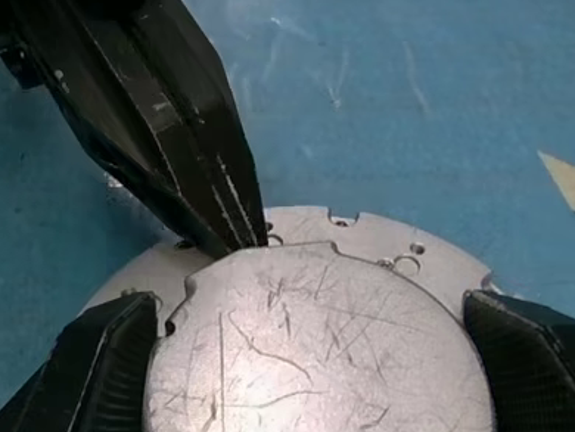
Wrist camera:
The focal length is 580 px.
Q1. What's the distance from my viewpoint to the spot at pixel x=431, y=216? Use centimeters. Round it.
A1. approx. 18 centimeters

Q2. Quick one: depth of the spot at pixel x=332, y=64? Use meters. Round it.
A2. approx. 0.23 meters

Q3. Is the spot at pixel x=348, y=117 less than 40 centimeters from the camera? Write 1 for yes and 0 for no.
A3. 1

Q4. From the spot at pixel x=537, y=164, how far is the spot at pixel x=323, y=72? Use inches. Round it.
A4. approx. 3 inches

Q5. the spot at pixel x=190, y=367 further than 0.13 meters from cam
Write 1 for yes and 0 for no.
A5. 0

